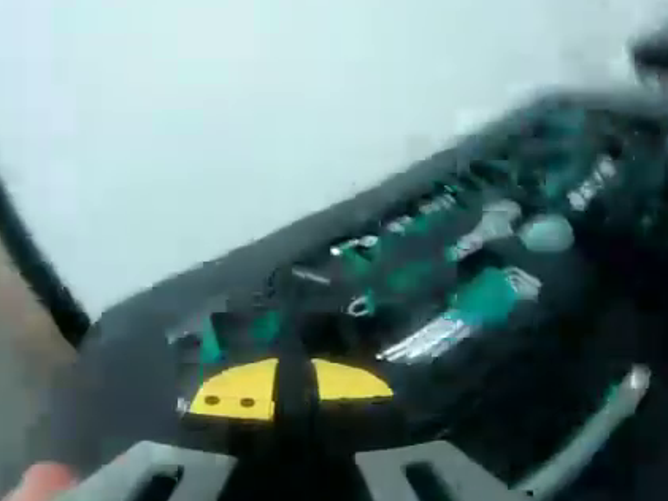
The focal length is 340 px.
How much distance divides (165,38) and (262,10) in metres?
0.169

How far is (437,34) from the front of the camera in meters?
0.541

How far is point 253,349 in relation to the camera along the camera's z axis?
33.2cm

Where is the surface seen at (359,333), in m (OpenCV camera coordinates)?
(0.021, 0.066, 0.262)

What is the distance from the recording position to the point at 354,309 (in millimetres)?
289

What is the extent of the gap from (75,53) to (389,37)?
1.859ft

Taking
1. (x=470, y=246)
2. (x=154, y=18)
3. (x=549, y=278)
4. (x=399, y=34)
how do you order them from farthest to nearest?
(x=399, y=34) → (x=154, y=18) → (x=470, y=246) → (x=549, y=278)

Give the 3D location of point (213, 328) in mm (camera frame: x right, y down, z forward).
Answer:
(-138, 95, 369)

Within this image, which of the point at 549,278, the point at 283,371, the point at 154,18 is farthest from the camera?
the point at 154,18

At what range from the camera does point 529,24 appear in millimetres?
588

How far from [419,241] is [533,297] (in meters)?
0.145

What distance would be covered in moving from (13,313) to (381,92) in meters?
0.794

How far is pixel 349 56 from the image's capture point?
0.514 m

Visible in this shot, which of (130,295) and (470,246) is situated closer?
(470,246)

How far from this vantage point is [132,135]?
1.499 ft

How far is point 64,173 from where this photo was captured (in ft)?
1.432

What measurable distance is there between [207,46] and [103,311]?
54.5 centimetres

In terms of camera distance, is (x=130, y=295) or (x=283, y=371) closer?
(x=283, y=371)

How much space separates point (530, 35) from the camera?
601 mm

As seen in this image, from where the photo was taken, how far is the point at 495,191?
0.359 metres

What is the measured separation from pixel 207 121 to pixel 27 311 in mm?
500

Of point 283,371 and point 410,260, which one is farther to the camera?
point 410,260

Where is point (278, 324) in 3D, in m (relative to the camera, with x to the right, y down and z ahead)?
(-0.055, 0.076, 0.336)
